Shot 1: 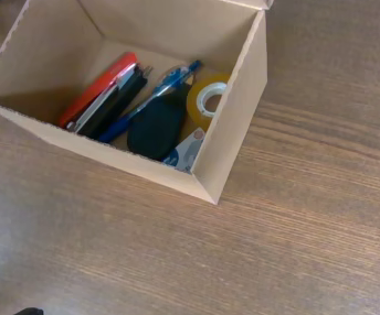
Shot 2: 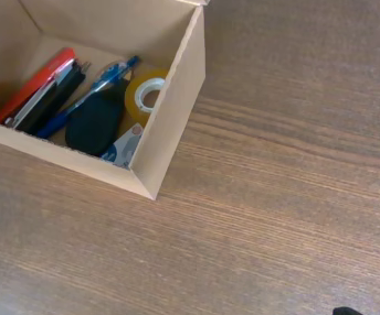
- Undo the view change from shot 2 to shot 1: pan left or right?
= right
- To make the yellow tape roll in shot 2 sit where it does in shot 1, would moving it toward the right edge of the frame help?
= yes
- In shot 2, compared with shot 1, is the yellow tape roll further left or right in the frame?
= left
